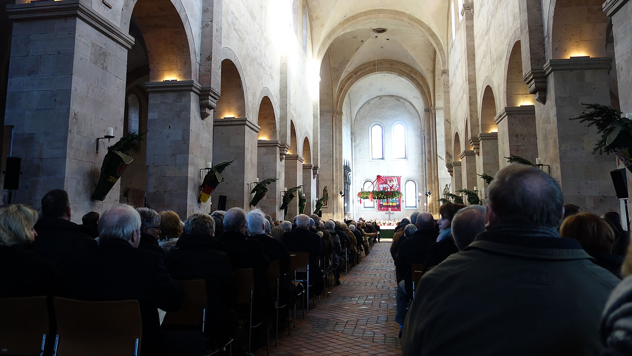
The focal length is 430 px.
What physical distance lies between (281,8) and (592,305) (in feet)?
49.6

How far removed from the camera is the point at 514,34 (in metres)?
9.45

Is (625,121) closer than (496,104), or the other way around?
(625,121)

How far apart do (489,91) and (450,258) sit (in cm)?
1243

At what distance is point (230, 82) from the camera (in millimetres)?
10891

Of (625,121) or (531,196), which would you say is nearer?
(531,196)

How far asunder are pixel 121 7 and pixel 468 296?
21.6 feet

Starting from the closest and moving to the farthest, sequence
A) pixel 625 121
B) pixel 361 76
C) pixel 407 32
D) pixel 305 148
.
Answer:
pixel 625 121 → pixel 305 148 → pixel 407 32 → pixel 361 76

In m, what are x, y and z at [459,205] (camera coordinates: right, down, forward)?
(1.39, 0.27, 4.19)

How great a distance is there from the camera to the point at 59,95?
17.2 ft

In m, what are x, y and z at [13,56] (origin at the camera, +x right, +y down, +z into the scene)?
(-3.78, -1.52, 5.41)

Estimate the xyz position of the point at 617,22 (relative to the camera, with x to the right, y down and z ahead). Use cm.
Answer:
(364, -188, 521)

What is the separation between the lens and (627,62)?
5020mm

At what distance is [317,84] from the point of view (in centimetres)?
2155

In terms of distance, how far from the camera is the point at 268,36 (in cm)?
1341

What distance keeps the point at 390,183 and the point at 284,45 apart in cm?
2204

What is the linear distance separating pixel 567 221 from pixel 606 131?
305 cm

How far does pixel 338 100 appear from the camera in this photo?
89.8 feet

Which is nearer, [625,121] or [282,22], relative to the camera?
[625,121]

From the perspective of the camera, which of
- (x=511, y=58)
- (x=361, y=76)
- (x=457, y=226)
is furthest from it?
(x=361, y=76)

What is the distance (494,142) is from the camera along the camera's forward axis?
41.4 feet

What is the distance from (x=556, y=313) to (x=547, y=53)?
807cm

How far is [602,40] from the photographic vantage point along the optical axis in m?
7.51
